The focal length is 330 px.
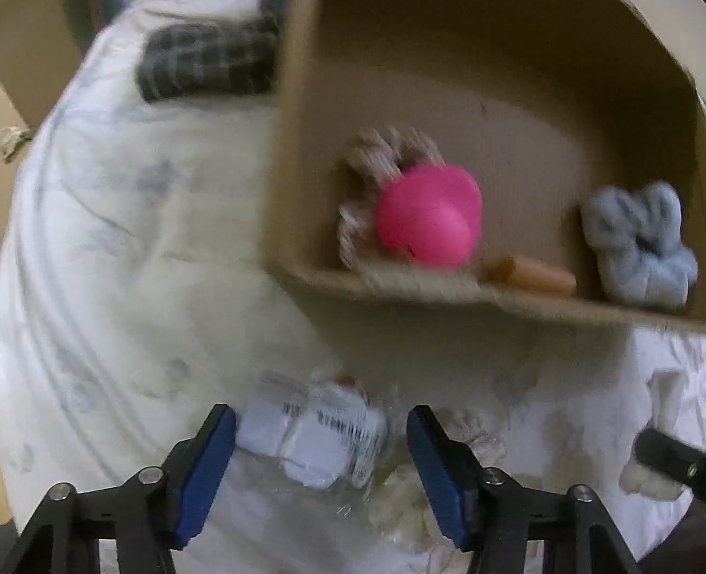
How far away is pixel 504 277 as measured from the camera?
162mm

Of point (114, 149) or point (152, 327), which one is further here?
point (114, 149)

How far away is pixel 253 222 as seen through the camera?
147mm

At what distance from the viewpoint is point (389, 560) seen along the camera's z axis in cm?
10.6

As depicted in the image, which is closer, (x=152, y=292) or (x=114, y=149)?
(x=152, y=292)

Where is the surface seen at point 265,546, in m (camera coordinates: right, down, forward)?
(-0.032, 0.101, 0.098)

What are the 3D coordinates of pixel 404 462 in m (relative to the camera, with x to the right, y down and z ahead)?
(0.023, 0.071, 0.122)

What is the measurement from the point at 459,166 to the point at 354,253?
8.0 centimetres

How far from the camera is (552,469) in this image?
0.460ft

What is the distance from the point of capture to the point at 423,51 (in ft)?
0.534

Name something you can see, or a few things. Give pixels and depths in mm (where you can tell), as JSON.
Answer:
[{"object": "pink heart-shaped toy", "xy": [427, 213], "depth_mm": 116}, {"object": "beige crocheted scrunchie", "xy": [379, 153], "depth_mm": 141}, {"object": "fluffy light-blue scrunchie", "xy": [638, 246]}, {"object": "dark striped garment", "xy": [200, 62], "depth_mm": 159}, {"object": "cream scrunchie", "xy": [403, 510]}, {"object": "box", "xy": [379, 278], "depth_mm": 56}]

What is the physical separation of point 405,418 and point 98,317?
0.461 feet

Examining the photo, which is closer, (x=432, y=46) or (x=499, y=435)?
(x=499, y=435)

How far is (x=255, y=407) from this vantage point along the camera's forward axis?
107 mm

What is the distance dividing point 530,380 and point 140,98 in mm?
289

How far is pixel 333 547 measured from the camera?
0.104 meters

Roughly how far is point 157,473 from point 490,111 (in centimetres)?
23.3

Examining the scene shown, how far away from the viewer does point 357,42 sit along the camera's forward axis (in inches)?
6.08
